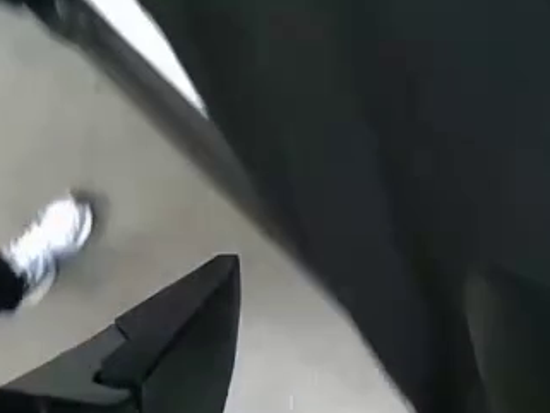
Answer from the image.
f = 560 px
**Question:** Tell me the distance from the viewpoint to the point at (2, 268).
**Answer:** approx. 1.03 m

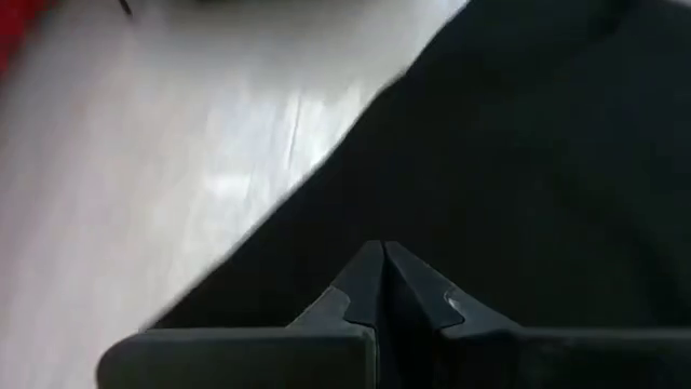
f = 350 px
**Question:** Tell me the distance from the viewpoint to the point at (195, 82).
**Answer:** approx. 0.28 m

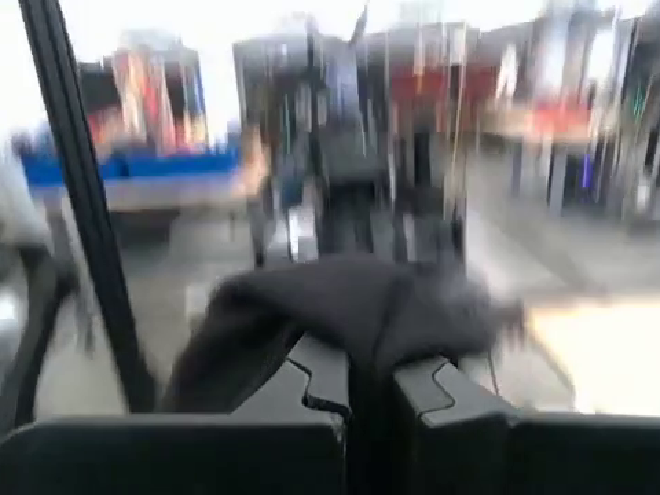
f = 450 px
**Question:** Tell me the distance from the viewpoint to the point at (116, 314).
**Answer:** approx. 0.62 m

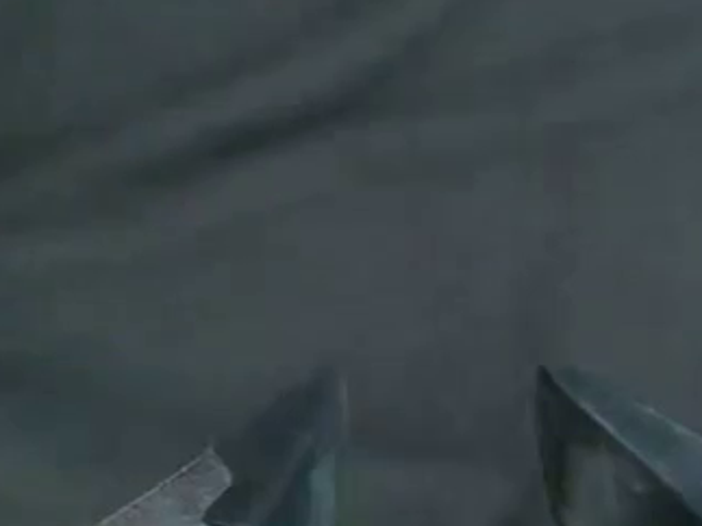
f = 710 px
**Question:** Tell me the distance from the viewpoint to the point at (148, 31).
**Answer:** approx. 0.22 m

